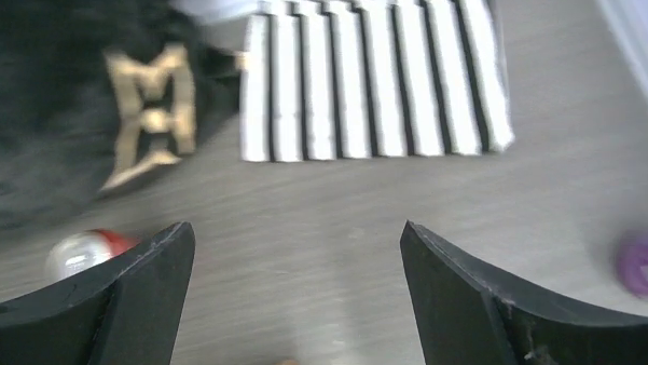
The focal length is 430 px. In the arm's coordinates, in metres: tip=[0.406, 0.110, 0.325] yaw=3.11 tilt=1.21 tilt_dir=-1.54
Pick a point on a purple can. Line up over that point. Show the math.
Purple can: pixel (635, 258)
Going straight down, the gripper lands at: (350, 295)
Offset right in the image ≈ 0.261 m
Offset up in the image ≈ 0.026 m
Image right, in the arm's axes = (cos(yaw), sin(yaw)) = (cos(3.11), sin(3.11)) = (-1.000, 0.032)
Image up, in the arm's axes = (-sin(yaw), cos(yaw)) = (-0.032, -1.000)
Move = offset right * image right + offset up * image up = 0.261 * (-1.000, 0.032) + 0.026 * (-0.032, -1.000) = (-0.262, -0.018) m
Goal = tip + move = (0.406, 0.110) + (-0.262, -0.018) = (0.144, 0.092) m
Length of the move = sqrt((-0.262)^2 + (-0.018)^2) = 0.263 m
Lined up before moving (within 0.02 m)? 0.263 >= 0.02, so no
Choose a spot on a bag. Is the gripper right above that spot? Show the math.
Bag: pixel (96, 85)
Going straight down, the gripper lands at: (350, 295)
Offset right in the image ≈ -0.190 m
Offset up in the image ≈ 0.156 m
Image right, in the arm's axes = (cos(yaw), sin(yaw)) = (cos(3.11), sin(3.11)) = (-1.000, 0.032)
Image up, in the arm's axes = (-sin(yaw), cos(yaw)) = (-0.032, -1.000)
Move = offset right * image right + offset up * image up = -0.190 * (-1.000, 0.032) + 0.156 * (-0.032, -1.000) = (0.185, -0.162) m
Goal = tip + move = (0.406, 0.110) + (0.185, -0.162) = (0.591, -0.052) m
Length of the move = sqrt(0.185^2 + (-0.162)^2) = 0.246 m
Lined up (within 0.02 m)? 0.246 >= 0.02, so no
